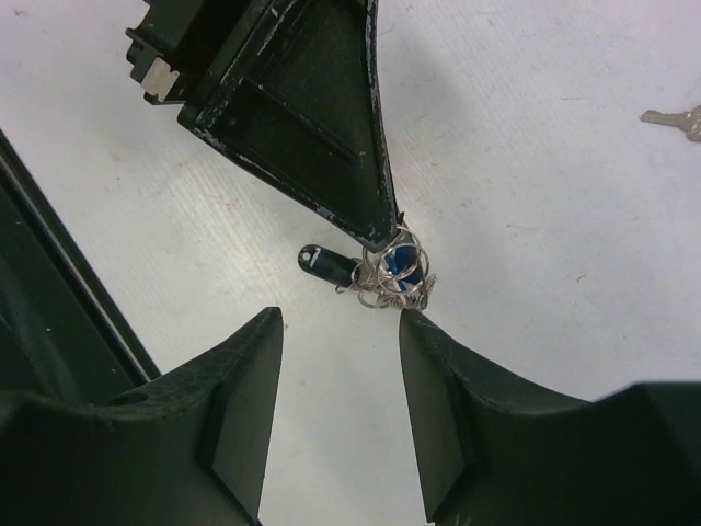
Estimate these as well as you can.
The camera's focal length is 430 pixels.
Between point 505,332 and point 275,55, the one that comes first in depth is point 275,55.
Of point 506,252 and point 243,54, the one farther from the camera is point 506,252.
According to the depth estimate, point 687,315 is 31.2 cm from the camera.
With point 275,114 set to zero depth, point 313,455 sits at 19.6 cm.
